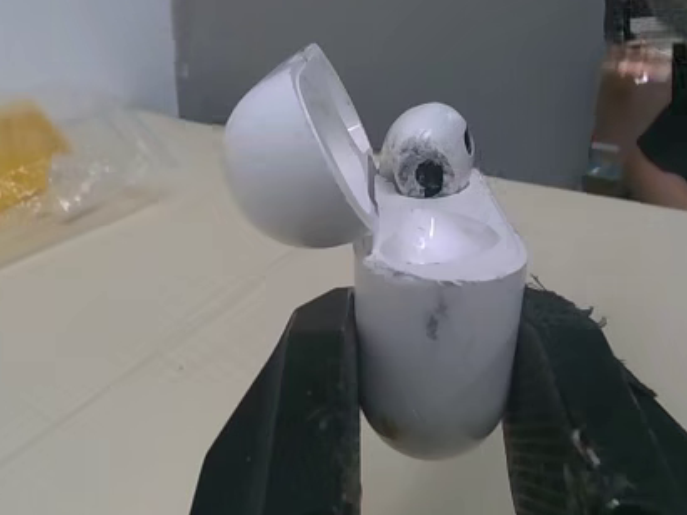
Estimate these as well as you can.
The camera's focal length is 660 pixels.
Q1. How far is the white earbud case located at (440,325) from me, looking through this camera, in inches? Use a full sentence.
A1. Seen from the camera, the white earbud case located at (440,325) lies at a depth of 2.8 inches.

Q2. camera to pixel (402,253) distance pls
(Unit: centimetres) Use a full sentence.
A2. The distance from the camera to pixel (402,253) is 7.3 centimetres.

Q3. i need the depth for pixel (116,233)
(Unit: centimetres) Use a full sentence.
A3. From the lens, pixel (116,233) is about 50.4 centimetres away.

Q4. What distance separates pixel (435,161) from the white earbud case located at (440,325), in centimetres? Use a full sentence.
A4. Pixel (435,161) and the white earbud case located at (440,325) are 2.1 centimetres apart.

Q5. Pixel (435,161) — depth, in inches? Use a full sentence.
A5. The distance from the camera to pixel (435,161) is 3.1 inches.

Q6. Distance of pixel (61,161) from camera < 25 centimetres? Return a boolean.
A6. false

